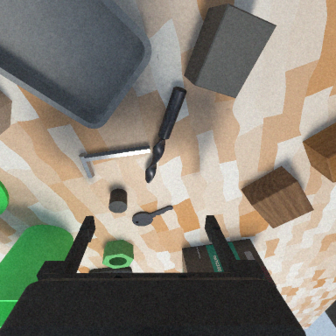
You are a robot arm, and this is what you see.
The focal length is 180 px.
Where along the depth axis is the spot at <77, 207>, counting from the camera? Round it.
The camera is 20 centimeters from the spot at <77, 207>.
How far into the scene is the spot at <147, 177>, counting from the camera? Round it.
18 centimeters, roughly.
Order the cap at <118, 200> and the block at <227, 49> by distance to the camera: which is closest?
The block is closest.
Which one's nearer, the tray at <51, 48> or the nut at <118, 250>?
The tray is closer.
Is the hex key at <109, 154> out past 40 centimeters from the camera? Return a boolean.
false
which one closer to camera, the spot at <61, 66> or the spot at <326, 288>?
The spot at <61, 66> is the nearer one.
